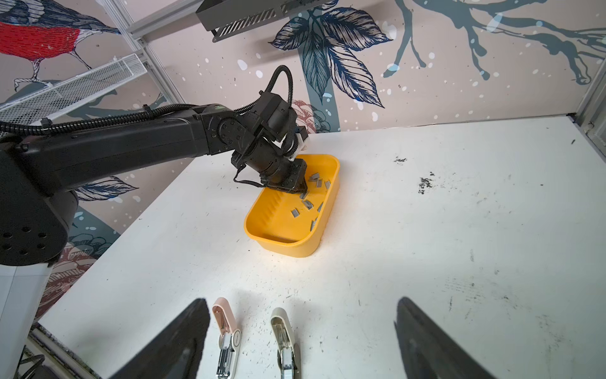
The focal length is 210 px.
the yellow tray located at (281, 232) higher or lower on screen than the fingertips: higher
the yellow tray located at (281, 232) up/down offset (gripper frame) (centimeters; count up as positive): -21.3
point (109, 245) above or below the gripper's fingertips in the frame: above
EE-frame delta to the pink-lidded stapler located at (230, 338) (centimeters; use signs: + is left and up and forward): (+11.1, -26.5, +13.8)
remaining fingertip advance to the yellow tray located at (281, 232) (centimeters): 32.2
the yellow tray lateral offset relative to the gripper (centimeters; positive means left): +4.3
